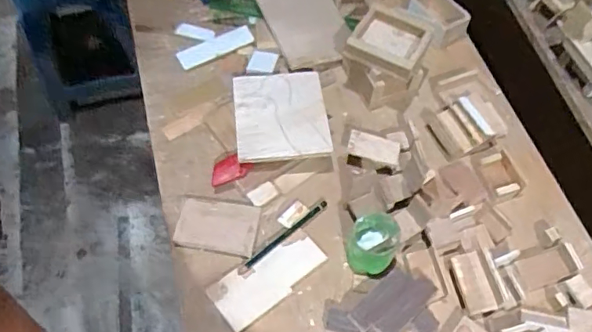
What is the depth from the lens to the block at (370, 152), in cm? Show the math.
Opposite edges: (347, 143), (399, 158)
Real size across the view ≈ 7.4 cm
Size in pixels = √((399 - 347)² + (158 - 143)²) = 54 px
Focal length ≈ 510 px
Distance = focal length · real size / size in pixels = 510 · 7.4 / 54 = 69.9 cm
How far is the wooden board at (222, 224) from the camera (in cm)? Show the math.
Opposite edges: (178, 219), (256, 233)
Real size across the view ≈ 10.0 cm
Size in pixels = √((256 - 178)² + (233 - 219)²) = 79 px
Distance = focal length · real size / size in pixels = 510 · 10.0 / 79 = 64.6 cm
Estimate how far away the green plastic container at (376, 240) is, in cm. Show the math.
Opposite edges: (374, 213), (374, 276)
Real size across the view ≈ 7.7 cm
Size in pixels = 276 - 213 = 63 px
Distance = focal length · real size / size in pixels = 510 · 7.7 / 63 = 62.3 cm
